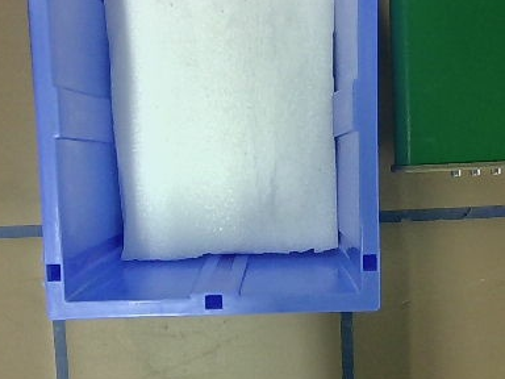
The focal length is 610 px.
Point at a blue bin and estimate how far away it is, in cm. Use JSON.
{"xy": [90, 283], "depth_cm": 40.4}
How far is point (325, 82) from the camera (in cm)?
46.4
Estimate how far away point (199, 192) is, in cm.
46.9
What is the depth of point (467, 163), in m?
0.432
